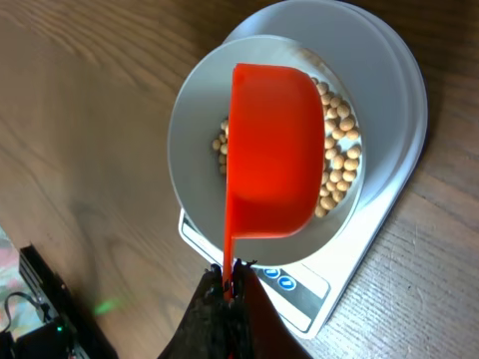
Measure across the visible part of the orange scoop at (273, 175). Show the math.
True span ≈ 3.1 cm
Edges: (227, 174), (321, 177)
Span in the image = √((321 - 227)² + (177 - 174)²) = 94 px
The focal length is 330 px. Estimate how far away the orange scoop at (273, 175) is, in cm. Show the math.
Depth = focal length × true span / span in the image = 330 × 3.1 / 94 = 10.9 cm
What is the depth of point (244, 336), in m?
0.062
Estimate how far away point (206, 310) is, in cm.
7.3
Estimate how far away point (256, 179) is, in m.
0.100
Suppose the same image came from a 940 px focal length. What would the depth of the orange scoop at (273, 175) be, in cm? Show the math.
Depth = focal length × true span / span in the image = 940 × 3.1 / 94 = 31.0 cm
